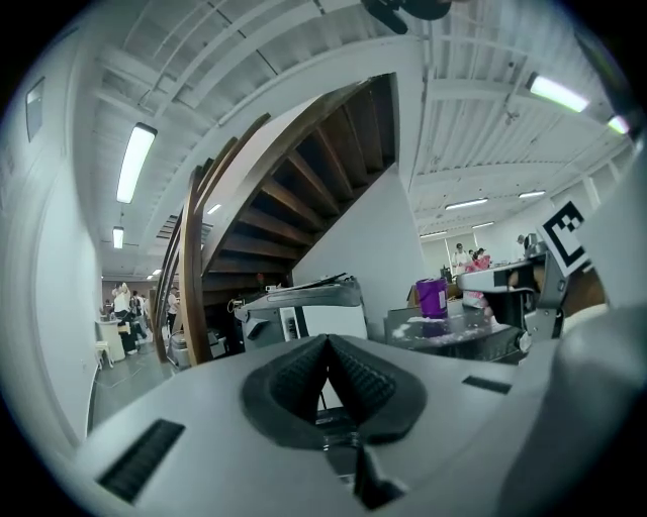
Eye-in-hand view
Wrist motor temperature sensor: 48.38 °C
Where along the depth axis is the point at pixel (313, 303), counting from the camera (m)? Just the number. 0.66
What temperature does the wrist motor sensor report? The wrist motor sensor reports a temperature of 48.38 °C.
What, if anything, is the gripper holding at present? The gripper does not appear to be holding anything.
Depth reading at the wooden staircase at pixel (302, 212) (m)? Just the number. 1.44
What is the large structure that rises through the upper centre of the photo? A wooden staircase
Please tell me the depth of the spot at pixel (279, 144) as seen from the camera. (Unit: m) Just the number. 0.84
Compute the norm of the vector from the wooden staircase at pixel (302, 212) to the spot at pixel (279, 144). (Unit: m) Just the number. 0.68
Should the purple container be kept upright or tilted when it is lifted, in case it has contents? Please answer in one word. Upright
